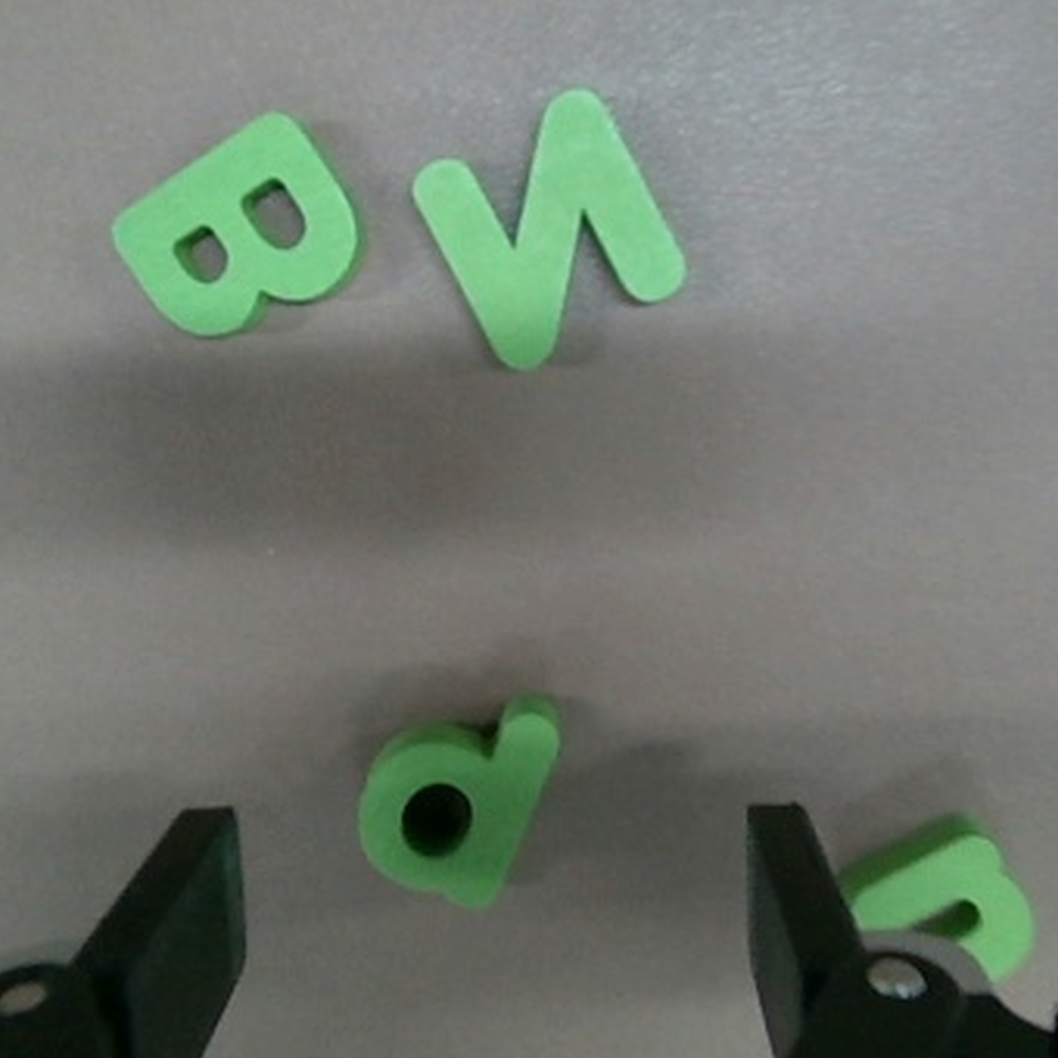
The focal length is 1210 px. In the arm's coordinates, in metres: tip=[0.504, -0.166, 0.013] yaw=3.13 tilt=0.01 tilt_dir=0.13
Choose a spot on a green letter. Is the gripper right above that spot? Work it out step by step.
Green letter: at (583, 166)
Spot straight below the gripper: (499, 805)
Gap right in the image ≈ 0.013 m
Gap up in the image ≈ 0.092 m
Image right, in the arm's axes = (cos(yaw), sin(yaw)) = (cos(3.13), sin(3.13)) = (-1.000, 0.012)
Image up, in the arm's axes = (-sin(yaw), cos(yaw)) = (-0.012, -1.000)
Move = gap right × image right + gap up × image up = 0.013 × (-1.000, 0.012) + 0.092 × (-0.012, -1.000) = (-0.014, -0.092) m
Target = tip + move = (0.504, -0.166) + (-0.014, -0.092) = (0.490, -0.258) m
Distance to move = √((-0.014)² + (-0.092)²) = 0.093 m
Lined up (within 0.02 m)? 0.093 ≥ 0.02, so no
